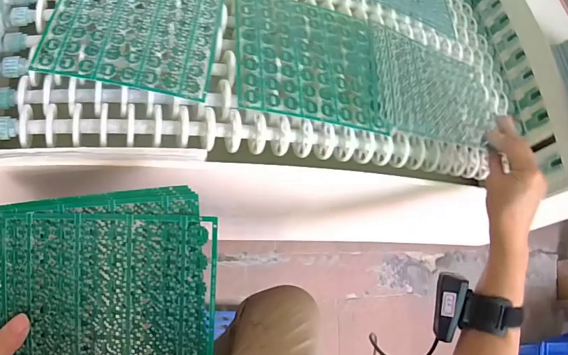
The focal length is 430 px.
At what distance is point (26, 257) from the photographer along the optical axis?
271 millimetres

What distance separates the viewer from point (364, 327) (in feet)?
4.425

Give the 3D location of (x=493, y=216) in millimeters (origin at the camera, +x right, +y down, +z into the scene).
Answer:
(220, 30, 404)

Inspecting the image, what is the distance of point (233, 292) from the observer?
4.344 ft

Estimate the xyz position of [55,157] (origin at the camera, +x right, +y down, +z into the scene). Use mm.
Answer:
(-185, -22, 318)

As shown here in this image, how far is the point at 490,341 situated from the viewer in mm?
374

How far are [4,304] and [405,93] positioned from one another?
17.75 inches

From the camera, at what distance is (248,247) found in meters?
1.302

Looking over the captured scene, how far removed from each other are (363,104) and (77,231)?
31.1 centimetres

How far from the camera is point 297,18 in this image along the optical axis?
464 mm

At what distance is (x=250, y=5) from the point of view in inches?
17.62

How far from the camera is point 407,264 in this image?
5.018 ft

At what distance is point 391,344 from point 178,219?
1.291m

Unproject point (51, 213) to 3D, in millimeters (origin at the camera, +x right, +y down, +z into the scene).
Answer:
(-169, 23, 280)

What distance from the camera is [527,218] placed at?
39.0 centimetres
